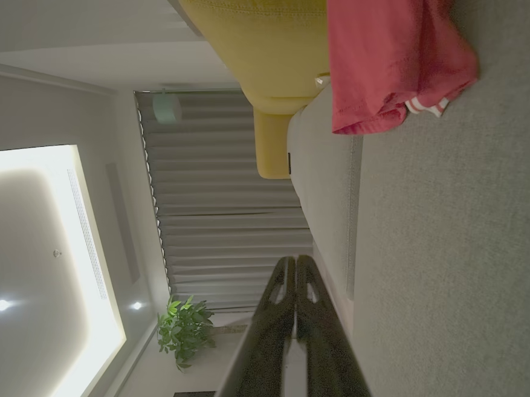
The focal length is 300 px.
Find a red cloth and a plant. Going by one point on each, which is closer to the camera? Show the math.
Red cloth: pixel (403, 58), depth ≈ 16.4 cm
Plant: pixel (184, 322), depth ≈ 352.2 cm
Comparison: 16.4 < 352.2
Closer to the camera: red cloth
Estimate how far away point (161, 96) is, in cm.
294.3
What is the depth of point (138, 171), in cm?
368.5
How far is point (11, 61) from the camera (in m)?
1.759
